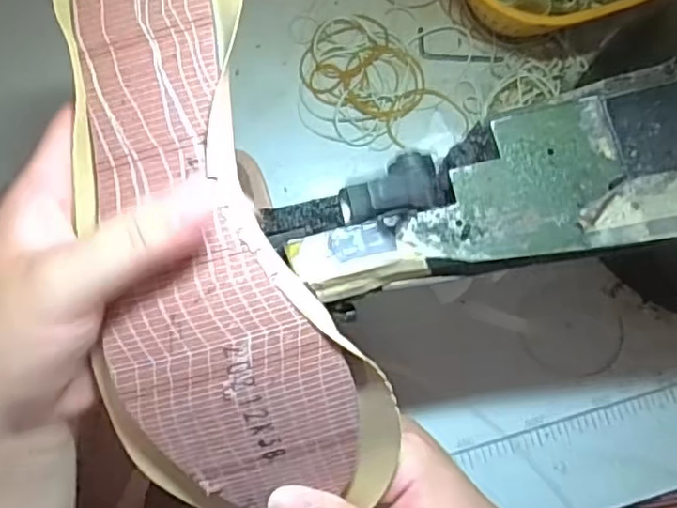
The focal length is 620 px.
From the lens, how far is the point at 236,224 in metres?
0.222

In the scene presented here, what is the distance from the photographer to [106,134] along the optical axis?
229 mm

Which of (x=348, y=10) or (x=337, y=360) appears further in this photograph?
(x=348, y=10)

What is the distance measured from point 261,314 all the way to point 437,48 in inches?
12.89

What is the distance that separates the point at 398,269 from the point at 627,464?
27.7 cm

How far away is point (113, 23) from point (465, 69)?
0.309 metres

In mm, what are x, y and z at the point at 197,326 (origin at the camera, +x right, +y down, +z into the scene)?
(-50, 25, 222)

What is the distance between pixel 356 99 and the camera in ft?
1.517

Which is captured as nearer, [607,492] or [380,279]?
[380,279]

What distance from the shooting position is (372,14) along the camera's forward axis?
47.4 cm

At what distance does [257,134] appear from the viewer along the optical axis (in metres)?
0.465

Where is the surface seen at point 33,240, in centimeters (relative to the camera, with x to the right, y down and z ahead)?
(-10.6, -0.5, 21.5)

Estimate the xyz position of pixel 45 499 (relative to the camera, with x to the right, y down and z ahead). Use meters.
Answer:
(-0.115, 0.095, 0.255)

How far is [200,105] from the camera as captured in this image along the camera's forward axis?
0.744ft

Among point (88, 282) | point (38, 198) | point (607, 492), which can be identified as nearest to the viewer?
point (88, 282)

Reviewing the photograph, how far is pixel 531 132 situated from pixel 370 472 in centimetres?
16.3

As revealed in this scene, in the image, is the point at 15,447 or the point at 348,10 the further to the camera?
the point at 348,10

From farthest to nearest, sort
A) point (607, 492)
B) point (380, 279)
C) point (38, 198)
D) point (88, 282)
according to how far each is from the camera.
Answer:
1. point (607, 492)
2. point (380, 279)
3. point (38, 198)
4. point (88, 282)

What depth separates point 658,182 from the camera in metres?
0.276

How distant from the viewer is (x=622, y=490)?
442 millimetres

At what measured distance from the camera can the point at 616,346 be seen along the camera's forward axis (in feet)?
1.488

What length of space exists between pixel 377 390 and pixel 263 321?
5.3 cm

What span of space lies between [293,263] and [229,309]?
0.055 metres
